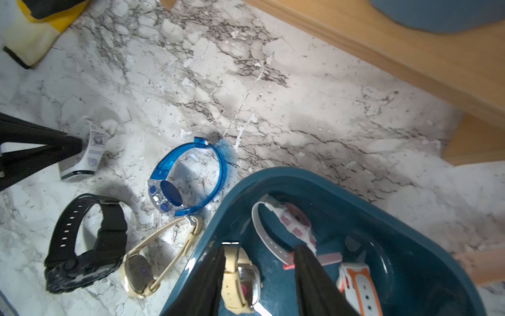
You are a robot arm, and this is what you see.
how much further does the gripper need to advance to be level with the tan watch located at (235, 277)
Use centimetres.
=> Approx. 1.5 cm.
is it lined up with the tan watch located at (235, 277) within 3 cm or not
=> No
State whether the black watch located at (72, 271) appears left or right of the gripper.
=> Left.
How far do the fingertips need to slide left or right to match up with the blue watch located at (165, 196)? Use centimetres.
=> For the blue watch located at (165, 196): 8.4 cm to the left.
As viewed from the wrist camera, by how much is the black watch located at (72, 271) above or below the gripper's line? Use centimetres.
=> You need 6.1 cm down.
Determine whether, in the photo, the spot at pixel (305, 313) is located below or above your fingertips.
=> In the photo, the spot at pixel (305, 313) is below the fingertips.
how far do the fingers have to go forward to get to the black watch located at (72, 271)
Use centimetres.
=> 3.0 cm forward.
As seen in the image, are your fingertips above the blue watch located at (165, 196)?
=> No.
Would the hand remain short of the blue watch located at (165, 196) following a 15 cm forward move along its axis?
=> No
